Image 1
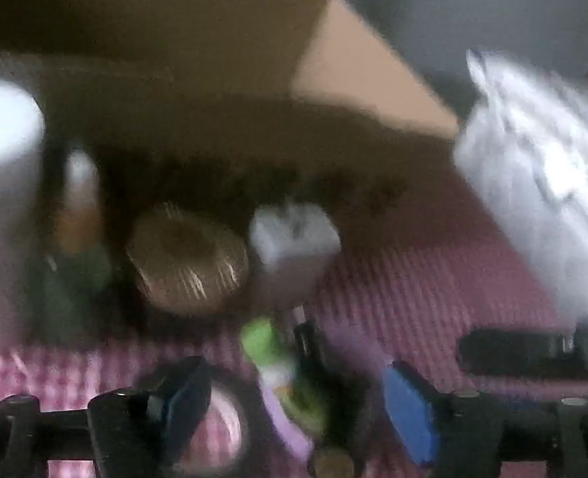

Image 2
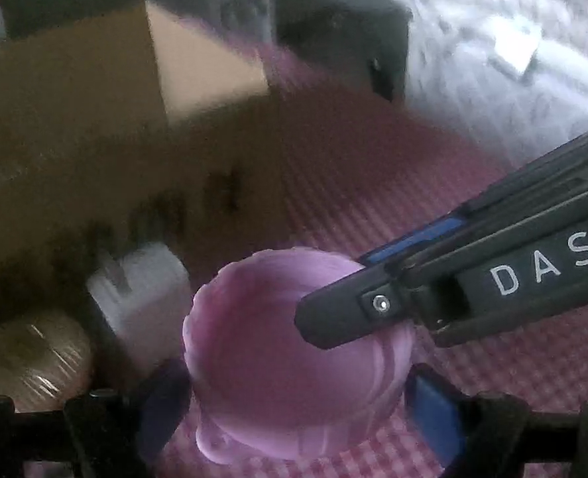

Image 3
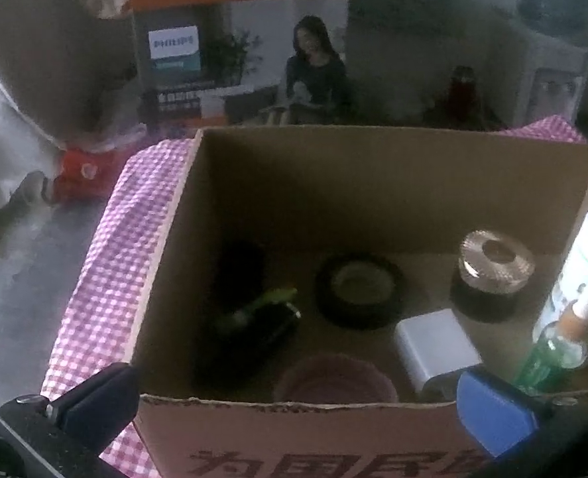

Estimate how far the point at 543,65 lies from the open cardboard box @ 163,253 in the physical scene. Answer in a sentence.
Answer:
Measured in 3D, the distance from the open cardboard box @ 163,253 to the point at 543,65 is 1.562 meters.
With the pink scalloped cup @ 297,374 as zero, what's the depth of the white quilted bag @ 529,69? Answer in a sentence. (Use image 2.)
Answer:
The camera's distance to the white quilted bag @ 529,69 is greater than its distance to the pink scalloped cup @ 297,374 by 0.398 meters.
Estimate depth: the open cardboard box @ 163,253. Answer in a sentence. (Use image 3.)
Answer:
Seen from the camera, the open cardboard box @ 163,253 lies at a depth of 0.230 meters.
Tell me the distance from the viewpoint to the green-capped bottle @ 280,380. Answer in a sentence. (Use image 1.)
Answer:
The green-capped bottle @ 280,380 has a depth from the camera of 0.196 meters.
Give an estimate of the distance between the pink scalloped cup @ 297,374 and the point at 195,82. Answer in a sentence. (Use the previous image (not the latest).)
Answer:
In the real scene, the pink scalloped cup @ 297,374 and the point at 195,82 are separated by 0.232 meters, point to point.
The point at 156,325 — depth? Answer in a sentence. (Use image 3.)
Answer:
The range from the camera to the point at 156,325 is 0.215 meters.
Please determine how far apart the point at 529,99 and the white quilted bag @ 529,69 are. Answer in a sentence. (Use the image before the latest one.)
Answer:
The direct distance between the point at 529,99 and the white quilted bag @ 529,69 works out to 0.042 meters.
